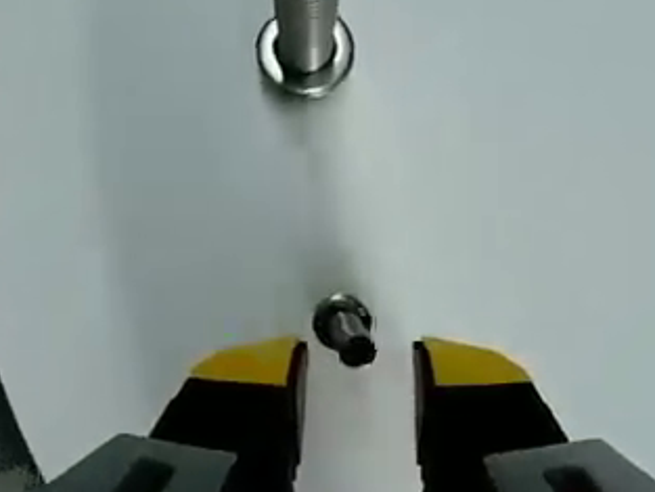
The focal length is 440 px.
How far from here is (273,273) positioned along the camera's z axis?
0.551 ft

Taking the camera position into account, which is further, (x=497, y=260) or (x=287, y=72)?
(x=497, y=260)

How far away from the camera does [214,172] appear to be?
0.549ft

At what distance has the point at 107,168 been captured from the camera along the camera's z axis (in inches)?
6.51

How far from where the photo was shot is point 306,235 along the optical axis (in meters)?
0.17

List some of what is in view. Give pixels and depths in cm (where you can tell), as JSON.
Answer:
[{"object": "metal bolt", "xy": [344, 327]}, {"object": "white table", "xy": [643, 65], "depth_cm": 17.8}, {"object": "threaded stud", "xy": [308, 13], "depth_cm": 11.3}]

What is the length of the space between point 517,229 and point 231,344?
12.4 cm

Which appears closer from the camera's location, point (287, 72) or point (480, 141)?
point (287, 72)

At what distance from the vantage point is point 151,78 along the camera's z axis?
0.17 m

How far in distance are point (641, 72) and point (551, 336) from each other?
14.4cm

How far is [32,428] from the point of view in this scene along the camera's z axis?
16.1 centimetres

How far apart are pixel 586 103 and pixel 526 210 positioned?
6.3cm

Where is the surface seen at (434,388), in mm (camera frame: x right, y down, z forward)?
(23, 32, 92)

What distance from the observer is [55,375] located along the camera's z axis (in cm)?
16.3

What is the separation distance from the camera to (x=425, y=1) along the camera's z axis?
17.2 cm

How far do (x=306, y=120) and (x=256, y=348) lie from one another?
0.10 m

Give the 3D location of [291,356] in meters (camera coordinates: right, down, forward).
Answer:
(-0.008, 0.026, 0.102)
